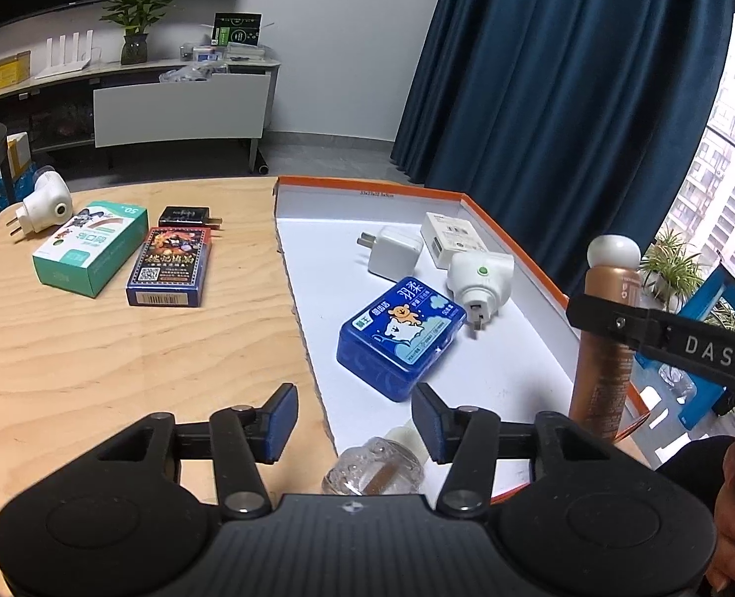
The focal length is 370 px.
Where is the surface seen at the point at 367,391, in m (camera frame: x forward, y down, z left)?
(0.240, 0.062, 0.000)

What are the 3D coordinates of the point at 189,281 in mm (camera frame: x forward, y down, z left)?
(251, -13, 131)

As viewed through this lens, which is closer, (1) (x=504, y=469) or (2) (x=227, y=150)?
(1) (x=504, y=469)

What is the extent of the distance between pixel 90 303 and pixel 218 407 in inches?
5.68

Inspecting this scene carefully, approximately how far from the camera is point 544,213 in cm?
116.7

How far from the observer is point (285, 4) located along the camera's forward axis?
1.184 meters

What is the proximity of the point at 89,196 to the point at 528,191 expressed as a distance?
122.0cm

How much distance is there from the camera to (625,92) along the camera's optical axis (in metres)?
0.758

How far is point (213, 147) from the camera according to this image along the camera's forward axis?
1462 mm

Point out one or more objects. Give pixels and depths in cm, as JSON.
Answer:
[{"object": "blue tin", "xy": [400, 338], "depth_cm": 23.7}, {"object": "white box", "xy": [450, 238], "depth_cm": 37.6}, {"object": "teal box", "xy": [89, 256], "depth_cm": 22.5}, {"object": "black charger", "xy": [186, 214], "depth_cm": 31.5}, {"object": "dark card box", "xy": [171, 268], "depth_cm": 25.7}, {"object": "wooden table", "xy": [84, 355], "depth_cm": 19.6}]

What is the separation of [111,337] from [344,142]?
1781mm

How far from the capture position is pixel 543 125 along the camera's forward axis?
1.022 metres

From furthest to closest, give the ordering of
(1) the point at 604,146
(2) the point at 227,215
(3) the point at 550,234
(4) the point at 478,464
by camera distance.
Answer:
(3) the point at 550,234 → (1) the point at 604,146 → (2) the point at 227,215 → (4) the point at 478,464

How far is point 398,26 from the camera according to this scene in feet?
4.595

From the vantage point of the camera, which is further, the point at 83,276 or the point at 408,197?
the point at 408,197

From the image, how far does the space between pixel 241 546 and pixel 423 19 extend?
6.427ft

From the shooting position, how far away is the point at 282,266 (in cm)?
32.3

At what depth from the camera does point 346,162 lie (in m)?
1.677
